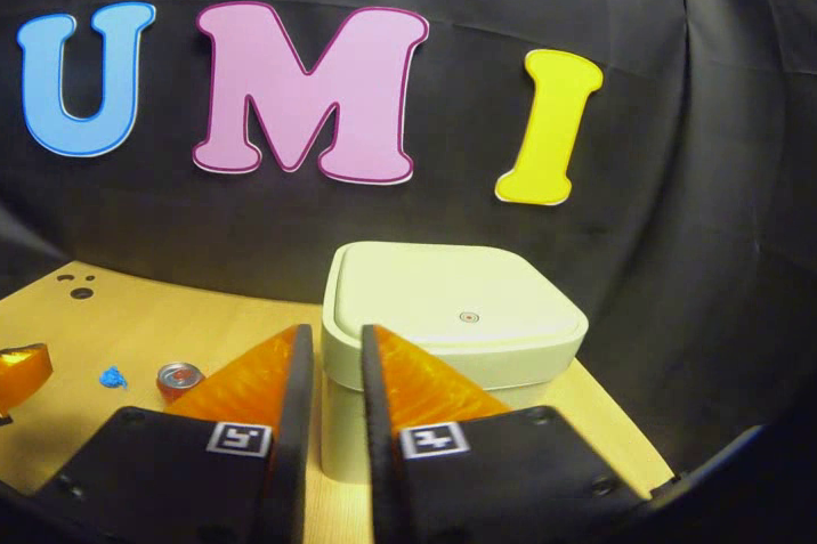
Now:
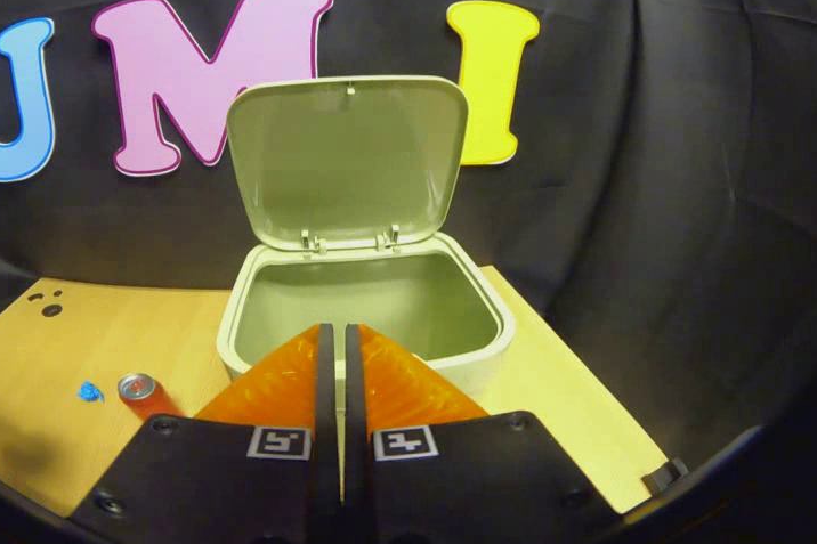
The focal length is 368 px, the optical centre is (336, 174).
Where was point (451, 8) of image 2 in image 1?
[529, 54]
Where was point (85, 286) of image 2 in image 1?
[120, 276]
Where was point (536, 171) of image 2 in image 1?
[584, 217]
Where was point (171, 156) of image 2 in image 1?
[252, 158]
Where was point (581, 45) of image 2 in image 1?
[637, 99]
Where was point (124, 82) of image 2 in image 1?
[220, 79]
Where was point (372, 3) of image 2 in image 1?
[460, 42]
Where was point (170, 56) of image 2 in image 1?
[269, 62]
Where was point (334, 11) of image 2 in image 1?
[427, 45]
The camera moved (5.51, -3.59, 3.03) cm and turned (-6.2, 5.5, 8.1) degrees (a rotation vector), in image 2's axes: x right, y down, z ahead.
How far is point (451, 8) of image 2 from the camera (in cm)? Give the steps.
Match in image 1: (529, 54)
Lens distortion: too large to triangulate
Estimated depth ~ 45.9 cm
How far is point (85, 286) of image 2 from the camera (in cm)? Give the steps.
Match in image 1: (120, 276)
Lens distortion: too large to triangulate
Estimated depth ~ 69.3 cm
